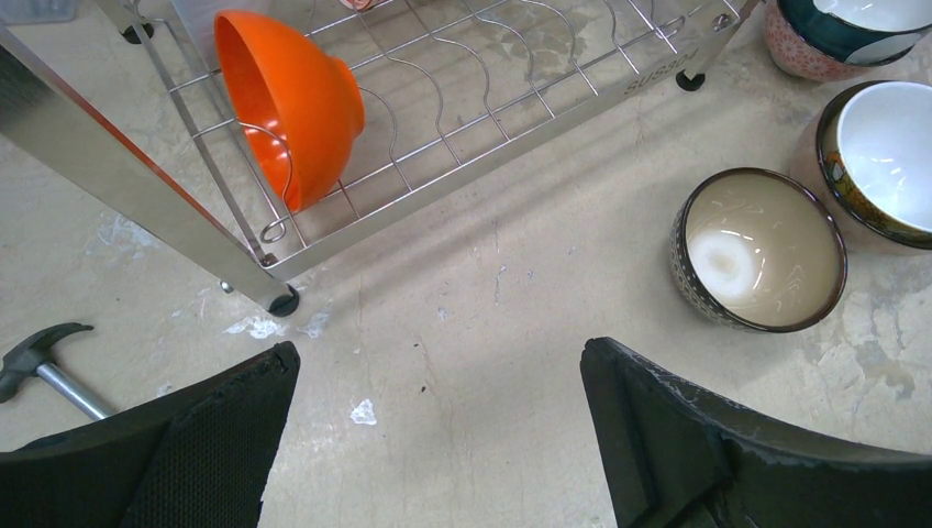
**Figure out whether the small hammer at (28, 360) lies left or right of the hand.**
Left.

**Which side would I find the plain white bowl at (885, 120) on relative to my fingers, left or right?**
Right.

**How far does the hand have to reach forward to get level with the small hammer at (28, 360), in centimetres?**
Around 7.4 centimetres.

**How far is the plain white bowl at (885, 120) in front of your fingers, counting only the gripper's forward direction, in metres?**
Around 0.230 metres.

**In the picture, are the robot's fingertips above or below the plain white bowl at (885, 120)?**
Below.

